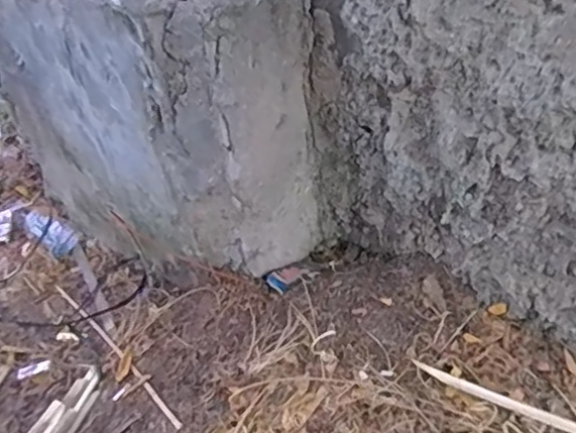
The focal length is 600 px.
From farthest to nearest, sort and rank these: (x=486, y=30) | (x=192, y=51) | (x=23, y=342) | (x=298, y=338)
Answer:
(x=23, y=342) > (x=298, y=338) > (x=192, y=51) > (x=486, y=30)

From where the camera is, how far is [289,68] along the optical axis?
1.038 m

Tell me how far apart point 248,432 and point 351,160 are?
50.6 cm

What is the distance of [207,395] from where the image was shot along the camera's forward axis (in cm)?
105.4

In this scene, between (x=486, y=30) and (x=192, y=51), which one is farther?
(x=192, y=51)

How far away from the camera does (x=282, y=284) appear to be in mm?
1152

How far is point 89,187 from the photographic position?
135.7 centimetres

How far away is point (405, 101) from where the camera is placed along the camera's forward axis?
97.8 centimetres

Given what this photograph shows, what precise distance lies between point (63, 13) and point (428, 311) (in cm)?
80.9

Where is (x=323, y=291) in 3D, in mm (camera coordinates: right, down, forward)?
(67, 138, 1129)

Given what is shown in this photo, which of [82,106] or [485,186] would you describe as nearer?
[485,186]

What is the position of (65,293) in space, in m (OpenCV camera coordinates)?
(-0.465, 0.159, 1.326)

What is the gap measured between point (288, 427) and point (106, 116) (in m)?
0.635

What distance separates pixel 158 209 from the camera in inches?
45.89

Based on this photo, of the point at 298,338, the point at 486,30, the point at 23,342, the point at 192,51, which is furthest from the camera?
the point at 23,342

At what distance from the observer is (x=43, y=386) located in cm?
114.8

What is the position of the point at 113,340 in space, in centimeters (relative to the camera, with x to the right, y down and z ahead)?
(-32.9, 23.5, 119.9)

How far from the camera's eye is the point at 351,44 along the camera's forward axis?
0.994m

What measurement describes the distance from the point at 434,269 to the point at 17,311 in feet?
2.809

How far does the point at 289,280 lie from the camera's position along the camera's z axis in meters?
1.163

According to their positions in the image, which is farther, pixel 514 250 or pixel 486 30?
pixel 514 250

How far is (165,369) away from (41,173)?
2.243 ft

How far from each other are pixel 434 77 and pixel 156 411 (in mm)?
716
